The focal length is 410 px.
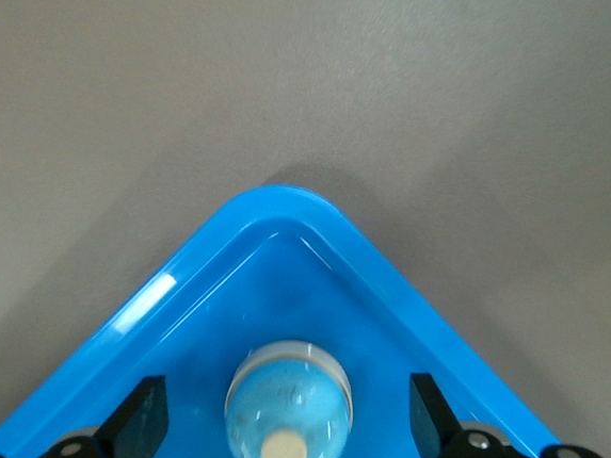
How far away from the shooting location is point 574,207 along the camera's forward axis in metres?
0.197

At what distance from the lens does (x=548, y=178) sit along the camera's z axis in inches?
7.71

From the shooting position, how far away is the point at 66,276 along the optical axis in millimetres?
212

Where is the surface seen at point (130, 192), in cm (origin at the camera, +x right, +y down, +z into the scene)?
(-8.6, -1.8, 20.4)

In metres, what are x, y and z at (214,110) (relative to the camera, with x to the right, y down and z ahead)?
(-0.043, -0.057, 0.197)

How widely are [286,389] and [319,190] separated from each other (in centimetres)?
9.4

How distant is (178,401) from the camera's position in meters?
0.218

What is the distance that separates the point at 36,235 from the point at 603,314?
290mm

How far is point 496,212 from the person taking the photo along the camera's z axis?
0.199 meters

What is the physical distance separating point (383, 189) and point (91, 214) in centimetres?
14.5

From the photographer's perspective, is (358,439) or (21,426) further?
(358,439)

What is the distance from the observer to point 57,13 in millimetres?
194

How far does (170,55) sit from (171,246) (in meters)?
0.091

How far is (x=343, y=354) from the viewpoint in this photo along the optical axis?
0.693 feet

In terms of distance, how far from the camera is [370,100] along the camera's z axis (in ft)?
0.637

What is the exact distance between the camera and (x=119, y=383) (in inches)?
8.51

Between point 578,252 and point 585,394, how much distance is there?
0.252 ft

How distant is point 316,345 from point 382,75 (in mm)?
137

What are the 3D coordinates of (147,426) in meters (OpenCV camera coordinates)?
(-0.051, 0.063, 0.132)

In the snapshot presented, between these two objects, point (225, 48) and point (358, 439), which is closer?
point (225, 48)
